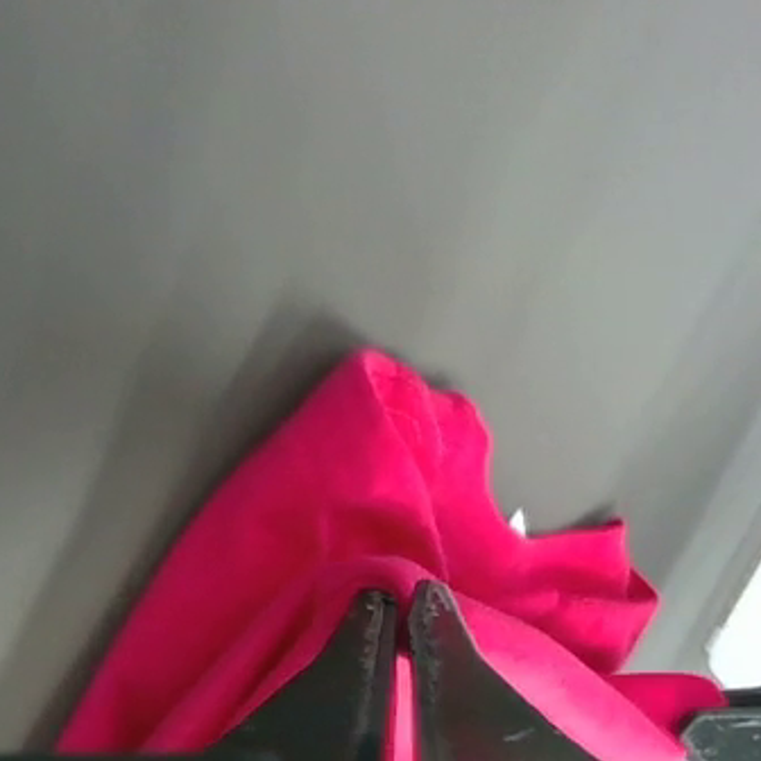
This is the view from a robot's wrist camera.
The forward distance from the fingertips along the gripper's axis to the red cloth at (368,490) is two centimetres.
